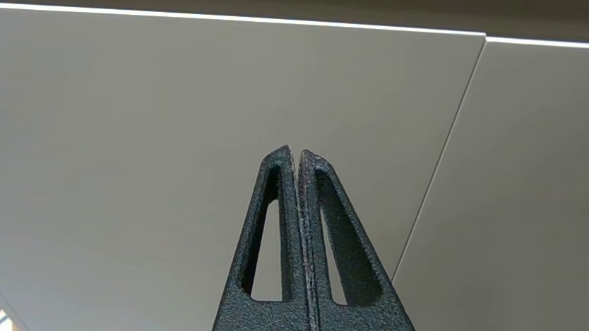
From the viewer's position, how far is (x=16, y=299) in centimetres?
51.9

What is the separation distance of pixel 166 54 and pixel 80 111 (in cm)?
8.0

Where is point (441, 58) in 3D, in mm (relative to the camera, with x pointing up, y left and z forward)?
(72, -99, 323)

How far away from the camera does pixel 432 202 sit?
16.69 inches

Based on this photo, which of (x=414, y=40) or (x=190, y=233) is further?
(x=190, y=233)

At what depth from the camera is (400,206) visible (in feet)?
1.41

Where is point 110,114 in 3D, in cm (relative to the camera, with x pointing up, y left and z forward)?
(3.8, 13.6, 33.2)

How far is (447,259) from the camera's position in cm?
48.1

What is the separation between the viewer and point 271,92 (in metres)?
0.35

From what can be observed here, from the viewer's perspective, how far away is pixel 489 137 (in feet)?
1.20

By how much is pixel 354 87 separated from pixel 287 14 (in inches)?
2.91

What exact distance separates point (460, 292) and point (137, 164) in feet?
1.24

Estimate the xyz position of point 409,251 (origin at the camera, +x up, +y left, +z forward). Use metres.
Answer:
(-0.088, -0.116, 0.478)

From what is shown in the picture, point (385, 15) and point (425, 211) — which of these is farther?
point (425, 211)

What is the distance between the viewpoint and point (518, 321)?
550mm

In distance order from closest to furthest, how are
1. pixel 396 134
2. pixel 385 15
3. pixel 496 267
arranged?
pixel 385 15, pixel 396 134, pixel 496 267

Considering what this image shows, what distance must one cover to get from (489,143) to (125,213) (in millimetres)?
309

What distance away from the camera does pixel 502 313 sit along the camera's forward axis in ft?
1.78

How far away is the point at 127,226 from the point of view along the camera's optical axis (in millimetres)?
411

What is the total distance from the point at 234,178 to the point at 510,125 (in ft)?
0.72

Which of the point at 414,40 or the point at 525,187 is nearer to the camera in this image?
the point at 414,40

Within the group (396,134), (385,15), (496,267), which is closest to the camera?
(385,15)

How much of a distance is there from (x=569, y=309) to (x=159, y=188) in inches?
18.09
